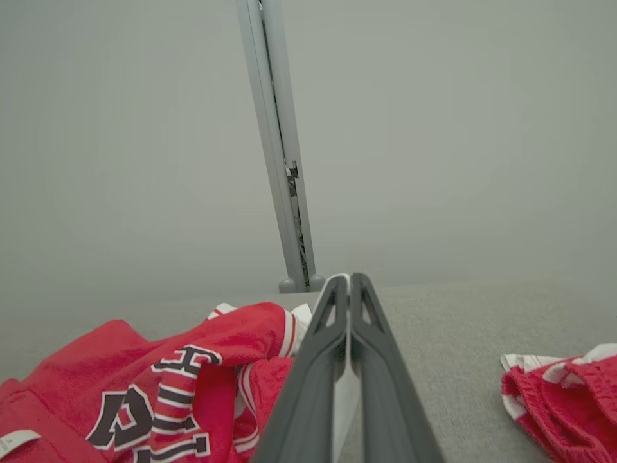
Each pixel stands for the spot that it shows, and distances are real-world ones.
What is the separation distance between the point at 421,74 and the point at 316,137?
0.729ft

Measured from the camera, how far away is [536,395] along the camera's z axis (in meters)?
0.212

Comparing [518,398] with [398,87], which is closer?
[518,398]

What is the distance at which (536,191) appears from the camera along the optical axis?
0.596 meters

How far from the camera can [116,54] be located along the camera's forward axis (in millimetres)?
634

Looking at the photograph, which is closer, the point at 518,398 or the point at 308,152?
the point at 518,398

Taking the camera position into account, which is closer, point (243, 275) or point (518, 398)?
point (518, 398)

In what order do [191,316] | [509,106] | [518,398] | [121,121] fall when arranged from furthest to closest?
1. [121,121]
2. [509,106]
3. [191,316]
4. [518,398]

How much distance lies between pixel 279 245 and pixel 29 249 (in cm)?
59.0

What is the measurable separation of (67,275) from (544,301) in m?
0.979

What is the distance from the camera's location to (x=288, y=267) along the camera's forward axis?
2.384 ft

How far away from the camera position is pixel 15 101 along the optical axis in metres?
0.684

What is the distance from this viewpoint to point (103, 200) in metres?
0.730

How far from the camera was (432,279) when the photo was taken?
2.259ft

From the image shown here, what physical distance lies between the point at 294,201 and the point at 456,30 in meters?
0.426

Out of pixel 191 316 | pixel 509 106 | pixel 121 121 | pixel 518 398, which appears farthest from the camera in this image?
pixel 121 121

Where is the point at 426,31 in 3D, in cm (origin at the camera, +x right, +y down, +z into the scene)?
(20.3, -34.5, 55.0)

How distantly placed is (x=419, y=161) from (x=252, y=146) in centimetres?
32.9

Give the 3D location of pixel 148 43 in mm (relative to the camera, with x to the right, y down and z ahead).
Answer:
(-285, -337, 621)

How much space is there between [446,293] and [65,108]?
2.567ft

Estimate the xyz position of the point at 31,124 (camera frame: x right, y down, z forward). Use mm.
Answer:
(-552, -213, 695)

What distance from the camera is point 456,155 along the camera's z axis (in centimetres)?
60.3

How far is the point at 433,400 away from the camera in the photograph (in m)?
0.252
